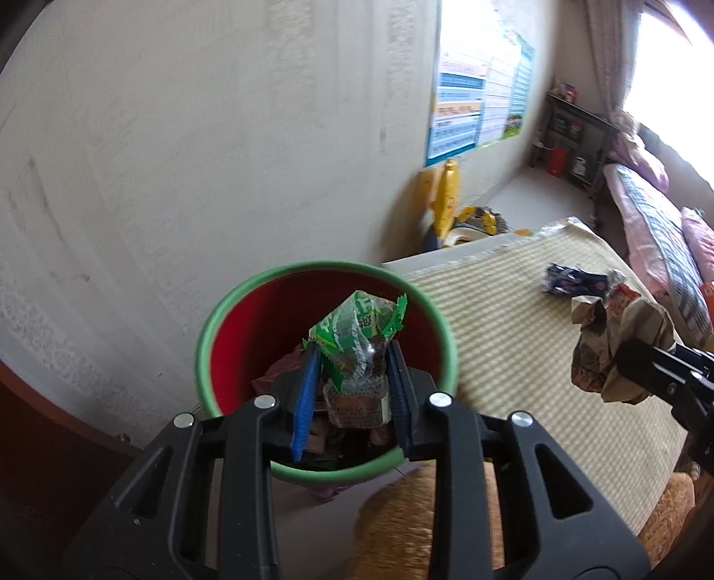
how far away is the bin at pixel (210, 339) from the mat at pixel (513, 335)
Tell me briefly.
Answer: Approximately 33.4 centimeters.
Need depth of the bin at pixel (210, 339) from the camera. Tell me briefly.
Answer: Around 23.8 centimeters.
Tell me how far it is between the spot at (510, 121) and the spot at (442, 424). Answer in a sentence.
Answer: I'd say 154.7 centimeters.
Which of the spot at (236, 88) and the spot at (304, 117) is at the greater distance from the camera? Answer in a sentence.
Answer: The spot at (304, 117) is deeper.
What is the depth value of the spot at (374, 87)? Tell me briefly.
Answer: About 42.9 centimeters.
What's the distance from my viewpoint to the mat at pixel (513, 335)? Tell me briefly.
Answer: 28.5 centimeters or so.
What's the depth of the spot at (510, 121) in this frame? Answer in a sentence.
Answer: It's roughly 108.6 centimeters from the lens.
